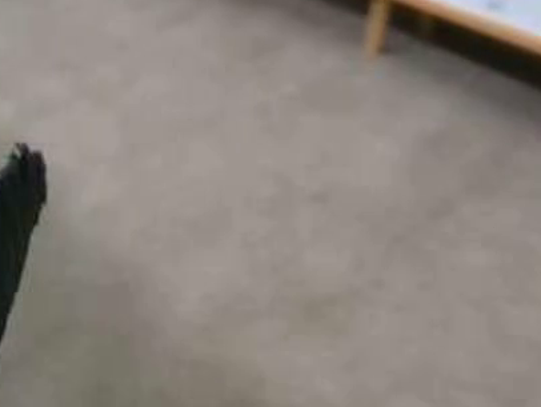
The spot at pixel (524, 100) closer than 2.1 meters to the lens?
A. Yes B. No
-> A
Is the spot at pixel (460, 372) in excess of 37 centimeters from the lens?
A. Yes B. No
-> A
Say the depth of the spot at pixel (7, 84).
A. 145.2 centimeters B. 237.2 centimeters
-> A
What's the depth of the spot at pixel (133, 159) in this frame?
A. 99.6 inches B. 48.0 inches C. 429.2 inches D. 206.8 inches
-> B
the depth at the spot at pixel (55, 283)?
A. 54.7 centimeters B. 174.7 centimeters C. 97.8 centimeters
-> C
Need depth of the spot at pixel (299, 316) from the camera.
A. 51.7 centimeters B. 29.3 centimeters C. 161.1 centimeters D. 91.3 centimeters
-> D
